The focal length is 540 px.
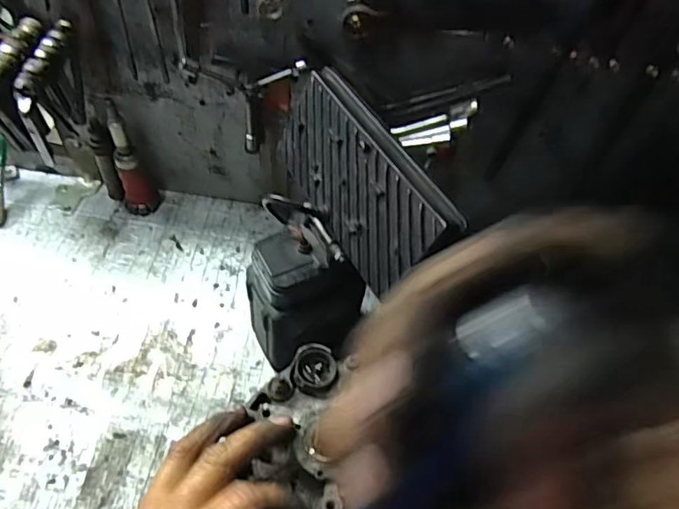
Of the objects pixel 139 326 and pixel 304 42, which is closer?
pixel 304 42

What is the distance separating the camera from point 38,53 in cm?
54.2

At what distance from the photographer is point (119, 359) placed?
0.62 m

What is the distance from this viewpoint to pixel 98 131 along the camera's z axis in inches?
27.02

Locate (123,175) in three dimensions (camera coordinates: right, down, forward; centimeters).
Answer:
(-29.8, -10.8, 72.1)

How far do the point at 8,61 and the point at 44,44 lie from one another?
0.04 metres

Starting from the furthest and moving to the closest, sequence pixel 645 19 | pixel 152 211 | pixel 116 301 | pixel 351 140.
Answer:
pixel 152 211 → pixel 116 301 → pixel 645 19 → pixel 351 140

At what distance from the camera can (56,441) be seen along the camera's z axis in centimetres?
55.6

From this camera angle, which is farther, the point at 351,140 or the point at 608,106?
the point at 608,106

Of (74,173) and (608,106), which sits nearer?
(608,106)

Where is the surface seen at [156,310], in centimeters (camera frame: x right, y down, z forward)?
(-23.2, 7.1, 66.5)

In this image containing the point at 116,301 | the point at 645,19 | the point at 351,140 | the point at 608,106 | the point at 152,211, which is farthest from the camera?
the point at 152,211

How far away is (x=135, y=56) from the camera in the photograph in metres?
0.61

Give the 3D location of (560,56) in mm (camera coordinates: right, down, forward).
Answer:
(204, -185, 536)

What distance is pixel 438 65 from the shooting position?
575 millimetres

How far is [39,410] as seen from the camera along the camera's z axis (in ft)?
1.89

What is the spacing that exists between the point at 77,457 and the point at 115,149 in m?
0.37

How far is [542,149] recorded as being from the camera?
642 mm

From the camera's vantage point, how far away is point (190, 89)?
2.094 ft

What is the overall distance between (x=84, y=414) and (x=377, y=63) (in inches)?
19.65

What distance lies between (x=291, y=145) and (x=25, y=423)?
0.42 metres

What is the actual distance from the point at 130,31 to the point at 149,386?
40.0cm

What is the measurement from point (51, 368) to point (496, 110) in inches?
22.80
